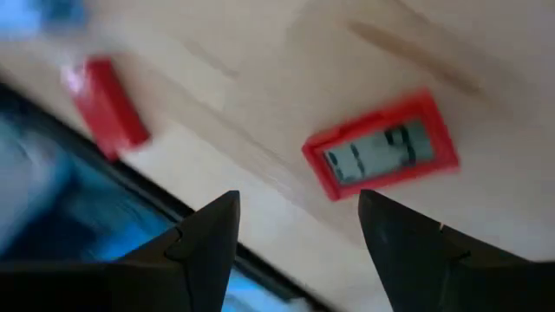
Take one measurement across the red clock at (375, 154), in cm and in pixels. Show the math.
Actual size ≈ 6.0 cm
Opposite edges: (318, 178), (446, 126)
Size in the image = √((446 − 318)² + (178 − 126)²) = 138 px
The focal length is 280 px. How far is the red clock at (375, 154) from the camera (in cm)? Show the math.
Distance from the camera = focal length × actual size ÷ size in the image = 280 × 6.0 ÷ 138 = 12.2 cm
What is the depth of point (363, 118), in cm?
13.6
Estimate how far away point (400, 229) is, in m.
0.08
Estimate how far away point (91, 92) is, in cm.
17.7
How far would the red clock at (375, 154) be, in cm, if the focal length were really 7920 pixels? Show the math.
Distance from the camera = focal length × actual size ÷ size in the image = 7920 × 6.0 ÷ 138 = 344.3 cm
